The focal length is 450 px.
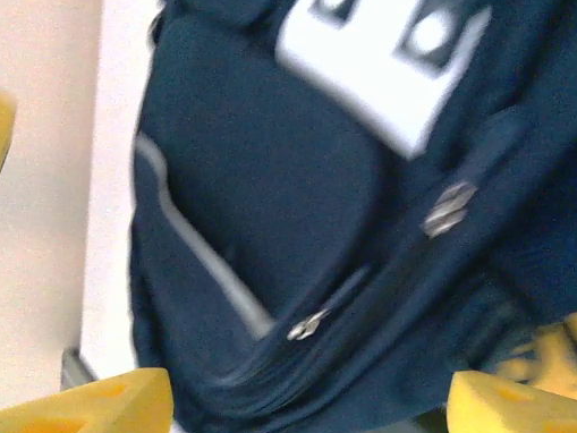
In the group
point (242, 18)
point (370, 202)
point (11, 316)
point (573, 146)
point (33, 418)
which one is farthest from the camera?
point (11, 316)

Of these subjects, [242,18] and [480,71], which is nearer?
[480,71]

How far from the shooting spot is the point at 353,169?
0.190m

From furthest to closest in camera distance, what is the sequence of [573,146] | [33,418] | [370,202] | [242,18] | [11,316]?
[11,316] > [242,18] > [370,202] > [573,146] > [33,418]

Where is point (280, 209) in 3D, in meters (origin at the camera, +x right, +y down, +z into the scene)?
(-0.004, -0.004, 0.222)

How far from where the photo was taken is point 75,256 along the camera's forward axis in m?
0.687

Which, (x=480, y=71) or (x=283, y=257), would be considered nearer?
(x=480, y=71)

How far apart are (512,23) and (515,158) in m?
0.044

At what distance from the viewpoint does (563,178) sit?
0.461 ft

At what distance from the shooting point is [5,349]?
2.149 ft

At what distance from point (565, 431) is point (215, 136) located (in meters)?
0.230

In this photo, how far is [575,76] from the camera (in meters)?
0.135

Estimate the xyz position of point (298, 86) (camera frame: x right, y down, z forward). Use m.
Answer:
(0.005, -0.063, 0.219)

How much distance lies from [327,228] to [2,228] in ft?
1.921

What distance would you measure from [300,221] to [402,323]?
68 mm

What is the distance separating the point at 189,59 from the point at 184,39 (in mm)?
16

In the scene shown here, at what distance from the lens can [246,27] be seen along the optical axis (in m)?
0.255

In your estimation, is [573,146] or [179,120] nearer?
[573,146]

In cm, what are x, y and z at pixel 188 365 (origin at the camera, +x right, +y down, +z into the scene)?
(-5.8, 8.7, 25.9)

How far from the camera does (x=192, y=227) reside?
0.281m

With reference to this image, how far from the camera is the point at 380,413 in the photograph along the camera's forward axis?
176mm

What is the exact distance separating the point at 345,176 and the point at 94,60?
577 mm

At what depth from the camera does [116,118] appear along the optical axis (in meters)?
0.546
